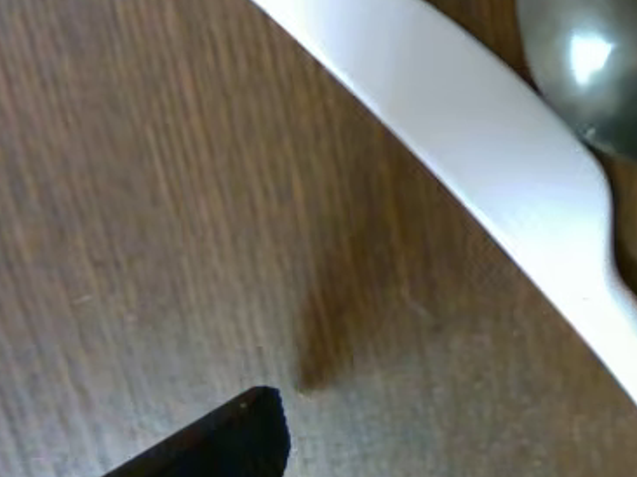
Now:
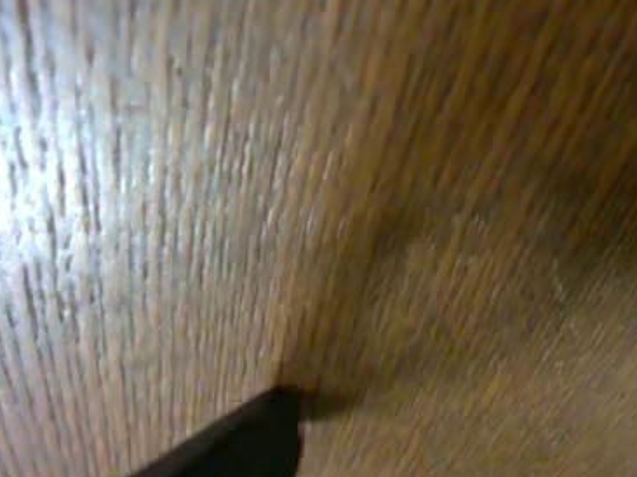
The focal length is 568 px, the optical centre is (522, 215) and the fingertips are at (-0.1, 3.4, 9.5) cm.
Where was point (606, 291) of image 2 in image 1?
[461, 300]
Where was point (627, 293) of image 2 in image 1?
[479, 295]
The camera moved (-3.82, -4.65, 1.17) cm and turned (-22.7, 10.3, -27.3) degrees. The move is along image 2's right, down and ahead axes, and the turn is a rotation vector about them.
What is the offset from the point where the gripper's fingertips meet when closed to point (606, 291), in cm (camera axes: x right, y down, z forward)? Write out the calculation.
Match in image 1: (461, 300)
Lens distortion: small
Corrected for the turn = (461, 300) rotated by (22.7, -10.3, 27.3) degrees = (374, 12)
Shift in y = 12 - 291 = -279 px
Pixels from centre = 12 - 215 = -203 px
Depth = (focal length × move down - pixels from centre × move ahead) / shift = (568 × (-4.65) - (-203) × 1.17) / (-279) = (-2641.2 - (-237.51)) / (-279) = -2403.69 / (-279) = 8.6 cm
Right of the camera = (x - centre x) × depth / focal length = (606 - 522) × 8.6 / 568 = 1.3 cm
Down from the camera = (y - centre y) × depth / focal length = (291 - 215) × 8.6 / 568 = 1.2 cm
Offset = (right, down, depth) - fingertips = (1.3, 1.2, 8.6) - (-0.1, 3.4, 9.5) = (1.4, -2.2, -0.9) cm
Is that point where the fingertips would close? no
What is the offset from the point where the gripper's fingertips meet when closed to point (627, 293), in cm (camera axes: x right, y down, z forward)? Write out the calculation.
Match in image 1: (479, 295)
Lens distortion: small
Corrected for the turn = (479, 295) rotated by (22.7, -10.3, 27.3) degrees = (394, 16)
Shift in y = 16 - 293 = -277 px
Pixels from centre = 16 - 215 = -199 px
Depth = (focal length × move down - pixels from centre × move ahead) / shift = (568 × (-4.65) - (-199) × 1.17) / (-277) = (-2641.2 - (-232.83)) / (-277) = -2408.37 / (-277) = 8.7 cm
Right of the camera = (x - centre x) × depth / focal length = (627 - 522) × 8.7 / 568 = 1.6 cm
Down from the camera = (y - centre y) × depth / focal length = (293 - 215) × 8.7 / 568 = 1.2 cm
Offset = (right, down, depth) - fingertips = (1.6, 1.2, 8.7) - (-0.1, 3.4, 9.5) = (1.7, -2.2, -0.8) cm
Is that point where the fingertips would close? no
